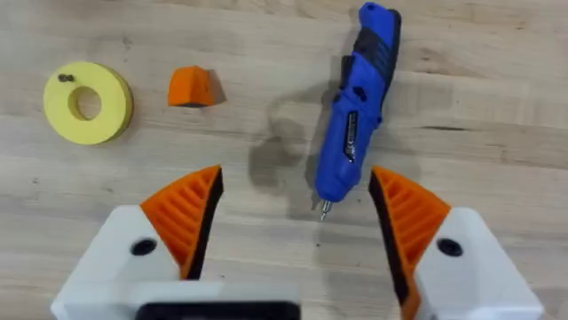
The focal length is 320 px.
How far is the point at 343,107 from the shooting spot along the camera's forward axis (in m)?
0.324

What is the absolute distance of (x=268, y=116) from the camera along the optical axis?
36.4 cm

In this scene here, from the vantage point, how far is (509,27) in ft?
1.149

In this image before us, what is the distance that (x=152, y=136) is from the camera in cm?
36.8

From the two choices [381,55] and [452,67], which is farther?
[452,67]

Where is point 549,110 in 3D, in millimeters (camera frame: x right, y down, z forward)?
(292, -49, 361)

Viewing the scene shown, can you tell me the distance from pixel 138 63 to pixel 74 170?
0.144 m

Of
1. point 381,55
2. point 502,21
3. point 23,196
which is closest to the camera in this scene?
point 381,55

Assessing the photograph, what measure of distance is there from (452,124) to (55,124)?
43.6 centimetres

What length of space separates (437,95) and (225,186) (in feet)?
0.848

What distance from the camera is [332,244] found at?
0.383m

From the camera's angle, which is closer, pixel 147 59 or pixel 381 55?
pixel 381 55

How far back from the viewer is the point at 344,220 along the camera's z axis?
37.9 cm

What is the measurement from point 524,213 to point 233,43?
0.384m

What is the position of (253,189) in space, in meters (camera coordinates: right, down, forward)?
(-0.040, 0.041, 0.375)

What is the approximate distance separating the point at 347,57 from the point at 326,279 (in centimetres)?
25.5

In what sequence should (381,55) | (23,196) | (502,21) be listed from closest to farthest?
(381,55) < (502,21) < (23,196)

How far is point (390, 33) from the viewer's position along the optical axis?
0.319 meters

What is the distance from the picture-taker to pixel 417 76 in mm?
358

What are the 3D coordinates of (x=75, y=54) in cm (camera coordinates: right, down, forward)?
(-23.3, -11.0, 35.7)

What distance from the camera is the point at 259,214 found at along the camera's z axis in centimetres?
37.9

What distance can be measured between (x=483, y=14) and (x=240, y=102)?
0.279 metres

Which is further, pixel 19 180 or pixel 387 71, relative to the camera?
pixel 19 180
